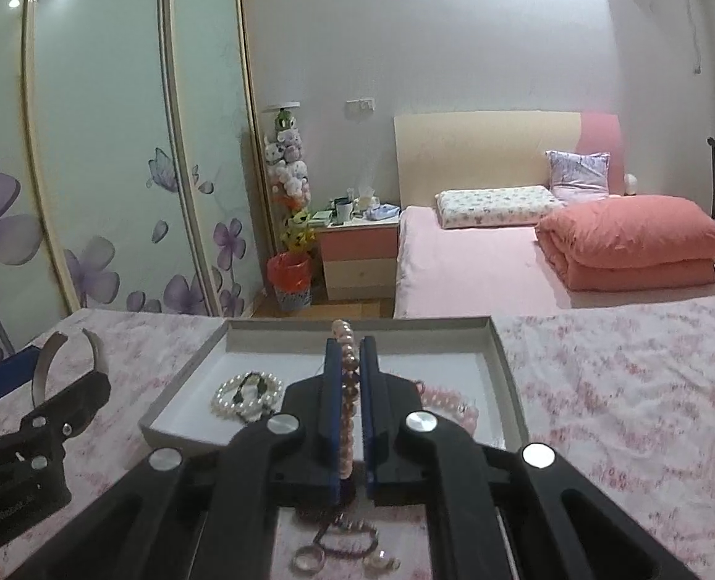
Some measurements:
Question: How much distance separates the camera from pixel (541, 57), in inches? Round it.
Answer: Around 71 in.

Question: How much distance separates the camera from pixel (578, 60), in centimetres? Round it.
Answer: Around 177 cm.

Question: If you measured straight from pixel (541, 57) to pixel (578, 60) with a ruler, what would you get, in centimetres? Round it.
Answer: Around 27 cm.

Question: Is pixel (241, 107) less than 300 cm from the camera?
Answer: Yes.

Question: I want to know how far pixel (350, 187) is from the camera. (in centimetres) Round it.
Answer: Around 233 cm.

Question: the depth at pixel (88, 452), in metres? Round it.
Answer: Around 0.29 m.

